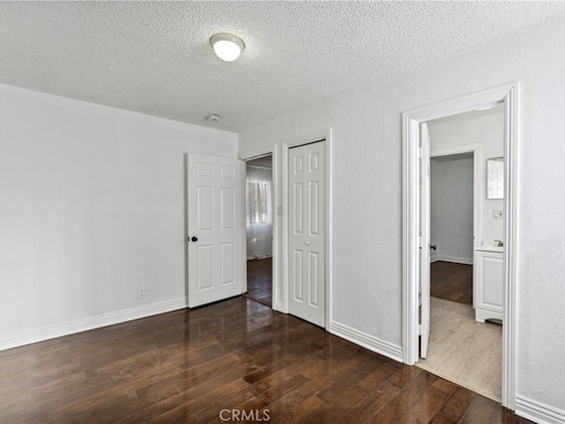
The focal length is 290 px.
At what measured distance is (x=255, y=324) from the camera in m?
3.34

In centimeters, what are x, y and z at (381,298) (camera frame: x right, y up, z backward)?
(91, -78, -263)

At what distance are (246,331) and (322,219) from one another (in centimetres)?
147

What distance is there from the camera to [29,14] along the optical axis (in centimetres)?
181

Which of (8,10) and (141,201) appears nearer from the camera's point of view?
(8,10)

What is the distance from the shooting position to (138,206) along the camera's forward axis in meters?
3.65

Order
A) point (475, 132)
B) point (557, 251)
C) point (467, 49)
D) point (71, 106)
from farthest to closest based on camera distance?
point (475, 132) → point (71, 106) → point (467, 49) → point (557, 251)

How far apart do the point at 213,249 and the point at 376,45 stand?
314 centimetres

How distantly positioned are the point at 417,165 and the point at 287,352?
201cm

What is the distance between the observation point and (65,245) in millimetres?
3184

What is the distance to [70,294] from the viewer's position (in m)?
3.20

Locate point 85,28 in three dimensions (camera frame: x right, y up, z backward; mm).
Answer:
(-1265, 1179, -1936)

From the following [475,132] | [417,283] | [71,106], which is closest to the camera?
[417,283]

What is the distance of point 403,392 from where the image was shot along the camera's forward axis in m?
2.07

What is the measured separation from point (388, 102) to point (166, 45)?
1.83 m

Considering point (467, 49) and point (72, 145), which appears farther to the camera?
point (72, 145)

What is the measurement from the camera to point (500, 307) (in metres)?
3.16

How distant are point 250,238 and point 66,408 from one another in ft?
18.1

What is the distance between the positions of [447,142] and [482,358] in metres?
2.78

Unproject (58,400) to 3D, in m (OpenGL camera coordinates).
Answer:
(-1.55, -1.31, -2.10)

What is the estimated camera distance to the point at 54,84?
9.24 feet

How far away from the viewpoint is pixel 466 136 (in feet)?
12.6
